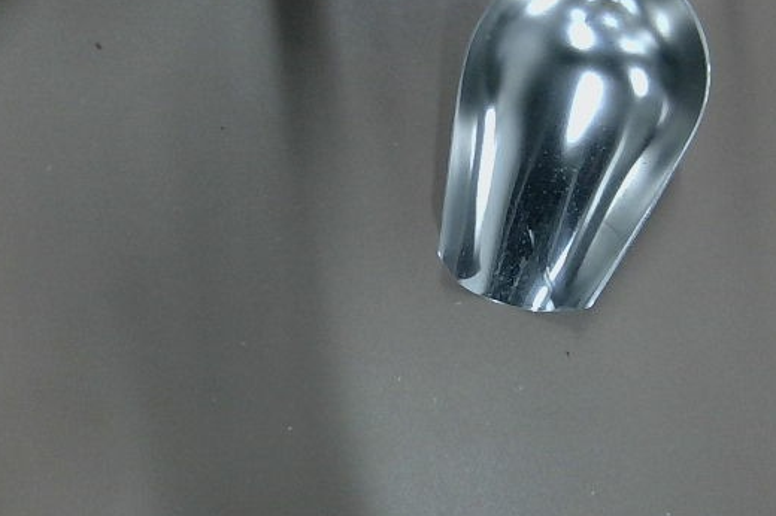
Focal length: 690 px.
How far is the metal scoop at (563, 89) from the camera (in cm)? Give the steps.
True span ~ 10.0 cm
Endpoints: (463, 62), (699, 126)
Span in pixels = sqrt((699 - 463)**2 + (126 - 62)**2) = 245 px
Distance = focal length * true span / span in pixels = 690 * 10.0 / 245 = 28.2 cm
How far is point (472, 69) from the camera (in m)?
0.28
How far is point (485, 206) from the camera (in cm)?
29.5
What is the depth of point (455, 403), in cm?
31.6
